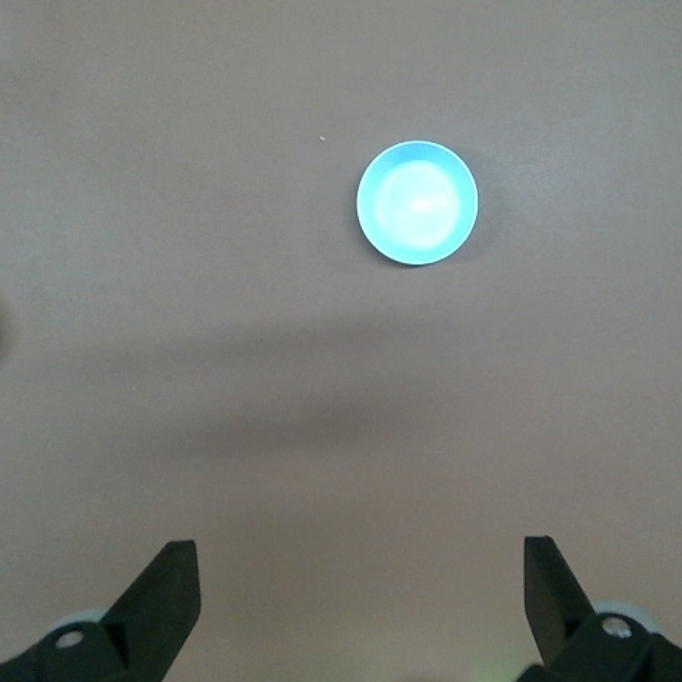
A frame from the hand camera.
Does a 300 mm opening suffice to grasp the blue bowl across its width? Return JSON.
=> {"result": true}
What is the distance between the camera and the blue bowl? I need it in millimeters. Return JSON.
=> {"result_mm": 586}
